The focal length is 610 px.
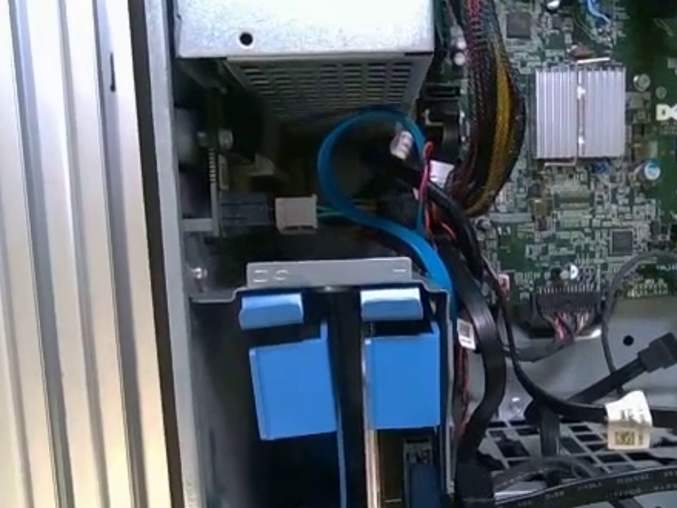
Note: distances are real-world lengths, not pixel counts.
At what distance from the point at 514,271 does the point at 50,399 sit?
248 mm

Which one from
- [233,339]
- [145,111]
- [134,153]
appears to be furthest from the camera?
[134,153]

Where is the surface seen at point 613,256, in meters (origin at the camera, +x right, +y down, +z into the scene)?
(0.138, 0.001, 0.293)

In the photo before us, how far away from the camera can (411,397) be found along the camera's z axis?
0.164 meters

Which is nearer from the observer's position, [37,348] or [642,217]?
[642,217]

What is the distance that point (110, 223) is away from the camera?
0.322m

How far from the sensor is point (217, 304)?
0.544 feet

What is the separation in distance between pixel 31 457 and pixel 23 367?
0.160 ft

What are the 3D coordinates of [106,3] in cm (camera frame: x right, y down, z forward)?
(-11.3, -12.2, 31.9)

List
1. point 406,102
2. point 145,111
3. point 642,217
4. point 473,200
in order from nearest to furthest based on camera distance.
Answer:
point 145,111, point 406,102, point 473,200, point 642,217

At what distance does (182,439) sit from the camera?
15.4cm

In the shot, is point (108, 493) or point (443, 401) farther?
point (108, 493)

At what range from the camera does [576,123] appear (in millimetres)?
283

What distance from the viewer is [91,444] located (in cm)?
32.6

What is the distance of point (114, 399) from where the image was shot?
1.065 feet

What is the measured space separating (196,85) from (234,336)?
70mm

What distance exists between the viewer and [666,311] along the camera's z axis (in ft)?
1.001

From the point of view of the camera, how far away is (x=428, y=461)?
0.557ft

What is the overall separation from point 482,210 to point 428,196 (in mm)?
35

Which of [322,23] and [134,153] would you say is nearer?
[322,23]

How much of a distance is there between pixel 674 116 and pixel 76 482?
1.182ft

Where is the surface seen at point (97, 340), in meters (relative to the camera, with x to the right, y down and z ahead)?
(-0.124, 0.046, 0.324)

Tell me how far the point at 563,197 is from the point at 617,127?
41 mm
